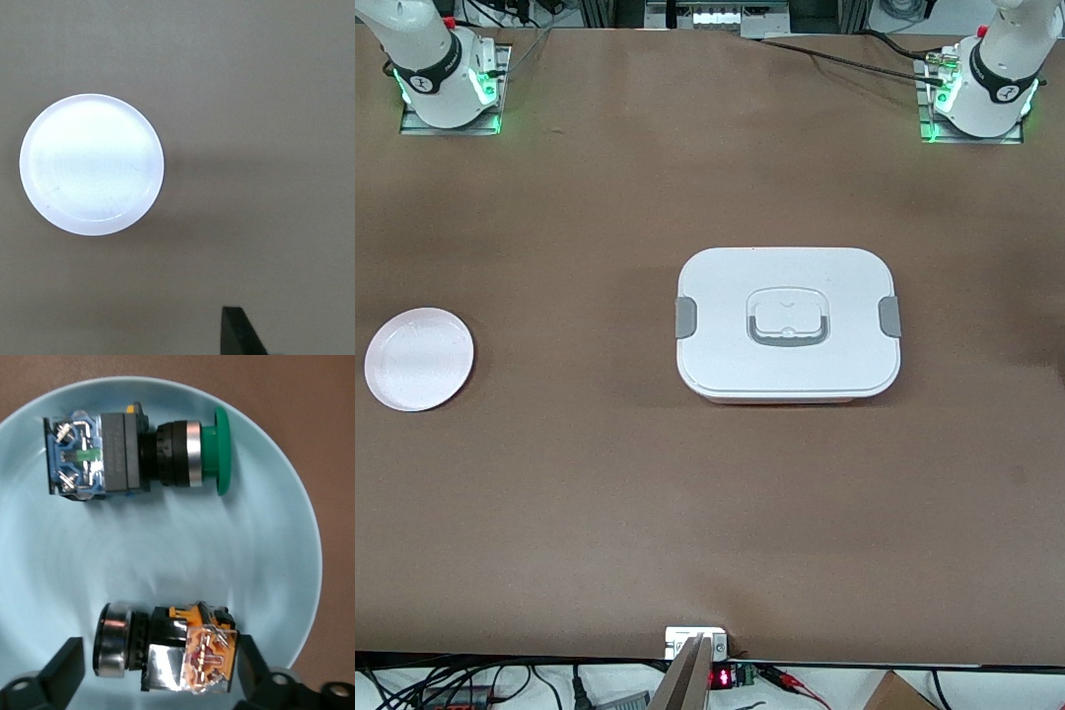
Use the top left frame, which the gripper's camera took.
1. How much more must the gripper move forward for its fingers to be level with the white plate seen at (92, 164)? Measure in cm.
37.9
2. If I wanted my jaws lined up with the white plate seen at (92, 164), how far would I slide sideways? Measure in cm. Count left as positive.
3.7
